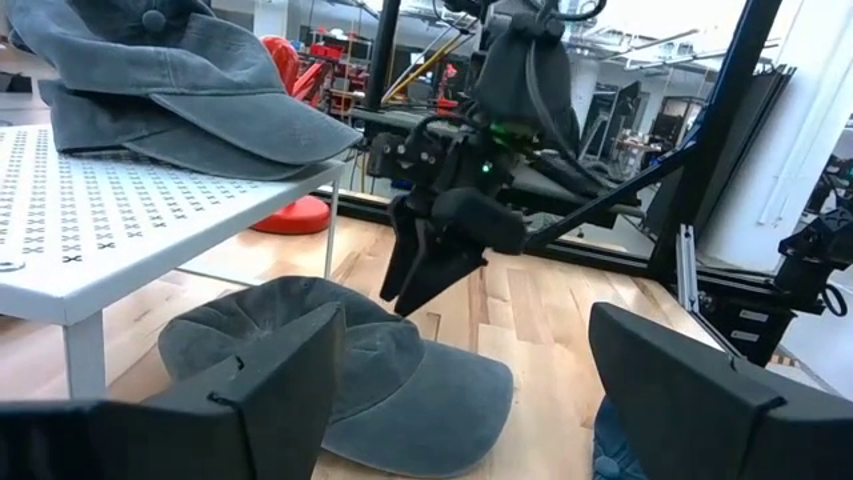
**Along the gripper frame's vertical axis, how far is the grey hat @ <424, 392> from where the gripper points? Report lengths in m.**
0.154 meters down

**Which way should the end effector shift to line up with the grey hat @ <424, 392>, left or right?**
left

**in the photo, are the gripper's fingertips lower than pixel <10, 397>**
no

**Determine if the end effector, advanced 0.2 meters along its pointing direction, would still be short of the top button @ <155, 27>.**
yes

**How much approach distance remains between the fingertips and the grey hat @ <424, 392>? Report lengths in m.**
0.161 meters

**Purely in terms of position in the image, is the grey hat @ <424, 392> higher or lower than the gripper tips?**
lower

